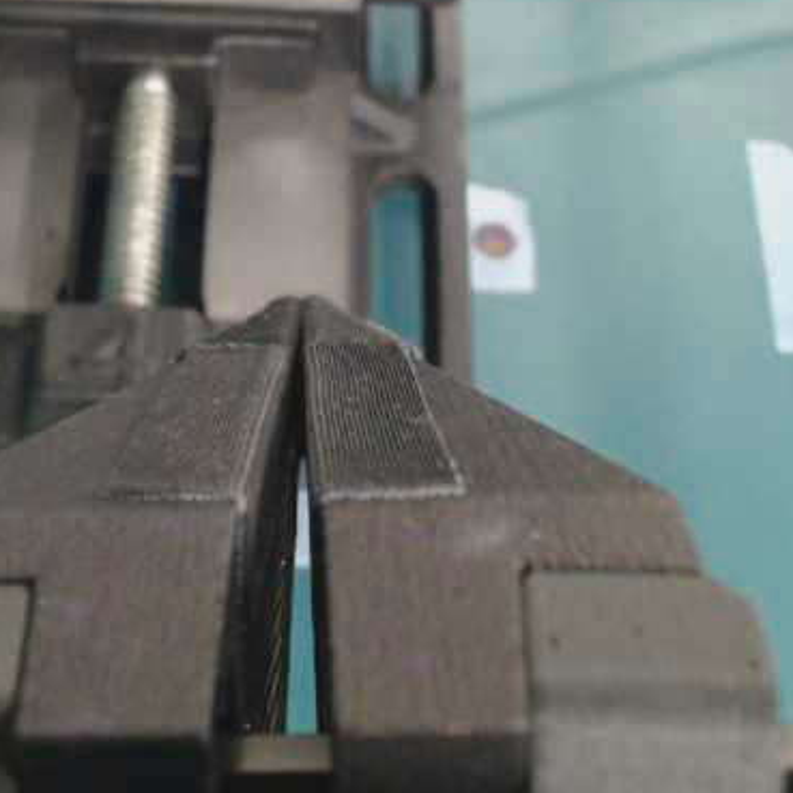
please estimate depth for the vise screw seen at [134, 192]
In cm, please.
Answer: About 29 cm
